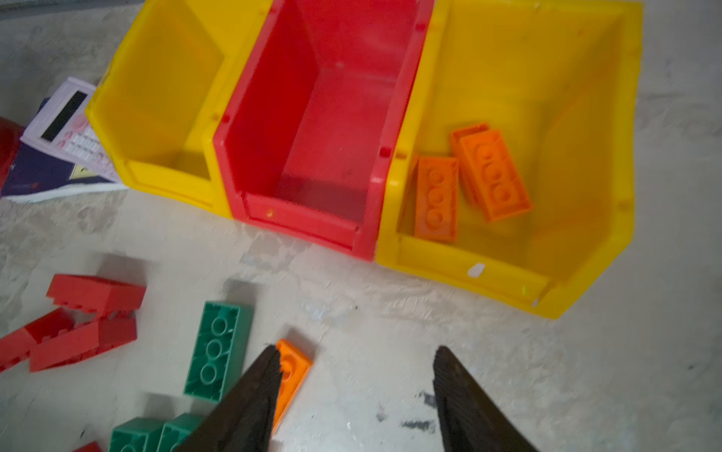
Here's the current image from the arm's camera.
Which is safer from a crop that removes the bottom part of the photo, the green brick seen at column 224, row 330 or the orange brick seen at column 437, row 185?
The orange brick

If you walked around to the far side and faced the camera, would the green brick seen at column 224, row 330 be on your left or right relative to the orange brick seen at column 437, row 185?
Right

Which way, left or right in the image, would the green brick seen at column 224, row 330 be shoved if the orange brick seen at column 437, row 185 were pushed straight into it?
Left

